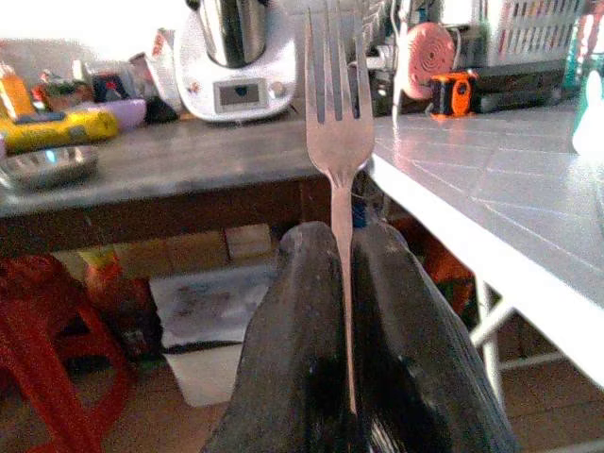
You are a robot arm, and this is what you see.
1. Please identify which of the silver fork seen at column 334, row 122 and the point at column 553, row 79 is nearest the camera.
Of the two, the silver fork seen at column 334, row 122 and the point at column 553, row 79, the one nearest the camera is the silver fork seen at column 334, row 122.
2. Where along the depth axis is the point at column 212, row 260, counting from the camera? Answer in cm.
The estimated depth of the point at column 212, row 260 from the camera is 111.2 centimeters.
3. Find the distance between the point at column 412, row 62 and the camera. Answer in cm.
The estimated depth of the point at column 412, row 62 from the camera is 78.5 centimeters.
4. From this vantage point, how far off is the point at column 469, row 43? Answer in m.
Along the camera's viewing axis, the point at column 469, row 43 is 0.861 meters out.
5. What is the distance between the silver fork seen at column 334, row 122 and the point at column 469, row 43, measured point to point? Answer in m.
The estimated distance from the point at column 469, row 43 to the silver fork seen at column 334, row 122 is 0.902 meters.
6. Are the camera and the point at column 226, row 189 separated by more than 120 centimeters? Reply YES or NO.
NO
